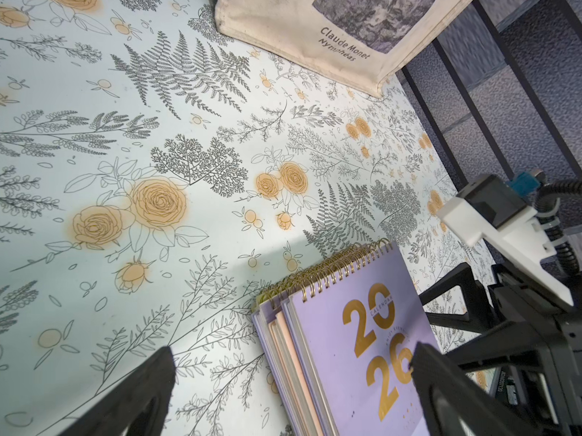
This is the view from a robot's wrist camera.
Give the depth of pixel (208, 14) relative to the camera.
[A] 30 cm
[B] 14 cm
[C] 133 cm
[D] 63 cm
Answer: A
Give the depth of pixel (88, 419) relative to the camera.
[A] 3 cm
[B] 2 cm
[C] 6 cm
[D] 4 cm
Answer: C
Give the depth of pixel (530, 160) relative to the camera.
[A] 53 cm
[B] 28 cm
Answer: A
